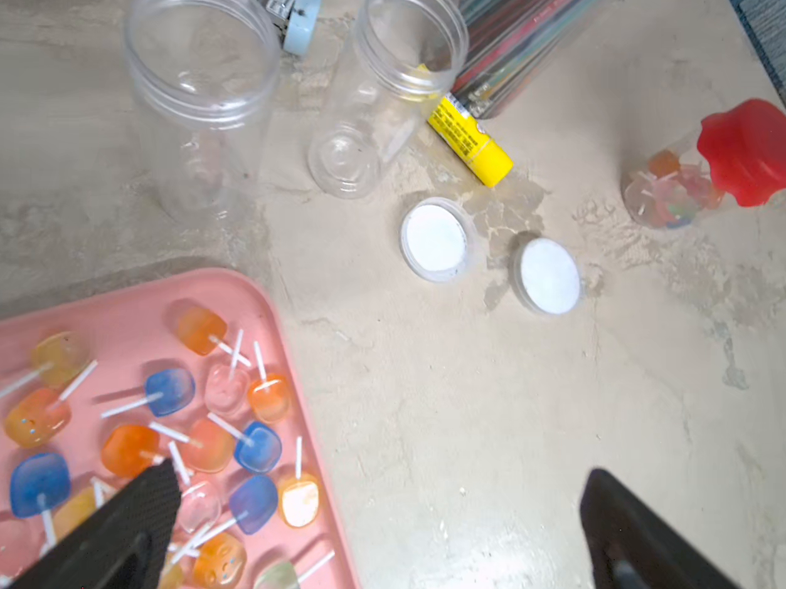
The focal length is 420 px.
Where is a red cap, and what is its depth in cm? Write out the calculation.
Pixel: (749, 142)
Opposite edges: (733, 108), (772, 194)
Size in pixels = √((772 - 733)² + (194 - 108)²) = 94 px
Actual size ≈ 6.2 cm
Depth = focal length · actual size / size in pixels = 420 · 6.2 / 94 = 27.7 cm
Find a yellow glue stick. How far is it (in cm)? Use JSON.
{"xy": [452, 121], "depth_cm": 30.4}
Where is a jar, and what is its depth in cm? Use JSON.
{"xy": [172, 27], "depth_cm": 14.3}
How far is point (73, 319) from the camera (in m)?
0.200
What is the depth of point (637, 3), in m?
0.480
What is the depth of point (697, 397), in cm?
34.3
